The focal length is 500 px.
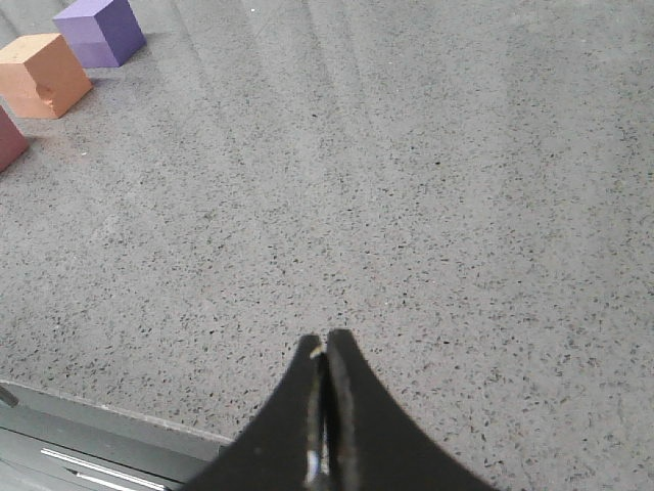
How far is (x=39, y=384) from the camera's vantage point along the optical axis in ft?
0.95

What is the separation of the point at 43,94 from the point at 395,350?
446 mm

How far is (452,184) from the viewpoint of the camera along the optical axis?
0.34 m

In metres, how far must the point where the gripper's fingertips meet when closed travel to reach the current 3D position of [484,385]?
0.15

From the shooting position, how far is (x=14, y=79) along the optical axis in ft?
1.63

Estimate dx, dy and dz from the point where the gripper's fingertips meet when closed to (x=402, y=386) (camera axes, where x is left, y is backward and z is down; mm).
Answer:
(-35, -129, 42)

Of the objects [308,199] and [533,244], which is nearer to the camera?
[533,244]

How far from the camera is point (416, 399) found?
240mm

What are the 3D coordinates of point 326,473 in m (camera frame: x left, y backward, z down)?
(-0.001, -0.104, 0.049)

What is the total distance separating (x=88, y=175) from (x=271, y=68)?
0.20 meters

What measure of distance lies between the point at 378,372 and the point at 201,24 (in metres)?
0.53

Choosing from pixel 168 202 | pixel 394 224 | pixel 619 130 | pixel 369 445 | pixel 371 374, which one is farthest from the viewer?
pixel 168 202

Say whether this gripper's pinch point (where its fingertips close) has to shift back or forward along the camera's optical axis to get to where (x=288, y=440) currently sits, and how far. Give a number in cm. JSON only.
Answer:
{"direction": "back", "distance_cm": 4.4}

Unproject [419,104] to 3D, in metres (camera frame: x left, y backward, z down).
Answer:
(-0.078, -0.411, -0.105)

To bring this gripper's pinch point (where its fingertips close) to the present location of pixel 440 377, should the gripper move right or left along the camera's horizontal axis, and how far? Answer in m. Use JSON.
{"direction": "right", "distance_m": 0.054}

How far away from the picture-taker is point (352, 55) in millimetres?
492

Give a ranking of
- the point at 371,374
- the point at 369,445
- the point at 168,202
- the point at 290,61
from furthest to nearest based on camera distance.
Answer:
the point at 290,61 → the point at 168,202 → the point at 371,374 → the point at 369,445

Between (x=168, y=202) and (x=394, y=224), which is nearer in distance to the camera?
(x=394, y=224)

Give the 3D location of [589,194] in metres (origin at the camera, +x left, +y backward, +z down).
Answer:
(-0.161, -0.308, -0.023)

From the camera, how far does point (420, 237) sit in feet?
1.02

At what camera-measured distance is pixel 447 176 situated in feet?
1.13

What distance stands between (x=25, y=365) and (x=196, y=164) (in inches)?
7.51

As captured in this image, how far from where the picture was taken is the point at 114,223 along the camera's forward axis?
0.38 metres

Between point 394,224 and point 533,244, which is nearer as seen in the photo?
point 533,244

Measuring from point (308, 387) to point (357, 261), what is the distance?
0.22 m

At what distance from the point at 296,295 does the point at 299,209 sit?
0.07 m

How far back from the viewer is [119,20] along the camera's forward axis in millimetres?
572
